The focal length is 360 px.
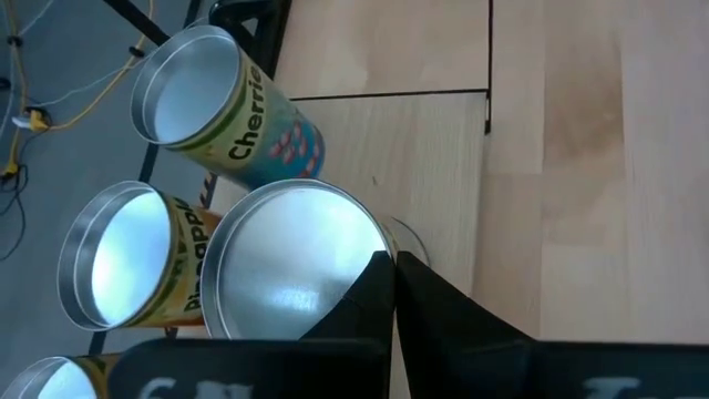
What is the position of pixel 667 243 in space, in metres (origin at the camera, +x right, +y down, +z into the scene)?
(0.182, 0.023, 0.209)

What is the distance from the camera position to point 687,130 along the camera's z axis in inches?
8.73

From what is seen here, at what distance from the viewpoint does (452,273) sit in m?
0.203

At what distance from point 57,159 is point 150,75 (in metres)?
2.258

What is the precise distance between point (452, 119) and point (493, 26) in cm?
11.8

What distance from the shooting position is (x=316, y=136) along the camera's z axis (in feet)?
0.800

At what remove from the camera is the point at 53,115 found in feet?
6.606

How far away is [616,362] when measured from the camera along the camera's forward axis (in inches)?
1.38

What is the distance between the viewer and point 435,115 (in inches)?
9.18

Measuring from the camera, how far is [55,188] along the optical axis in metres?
1.813

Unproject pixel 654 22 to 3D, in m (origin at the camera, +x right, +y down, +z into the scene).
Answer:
(0.206, -0.125, 0.246)

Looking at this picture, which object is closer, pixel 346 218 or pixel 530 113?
pixel 346 218

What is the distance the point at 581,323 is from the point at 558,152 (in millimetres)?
111

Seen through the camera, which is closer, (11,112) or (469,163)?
(469,163)

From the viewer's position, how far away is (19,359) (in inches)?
60.40

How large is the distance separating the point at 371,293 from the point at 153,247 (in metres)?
0.119

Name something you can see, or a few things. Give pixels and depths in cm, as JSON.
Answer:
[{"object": "yellow can", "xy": [122, 261], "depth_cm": 16.1}]
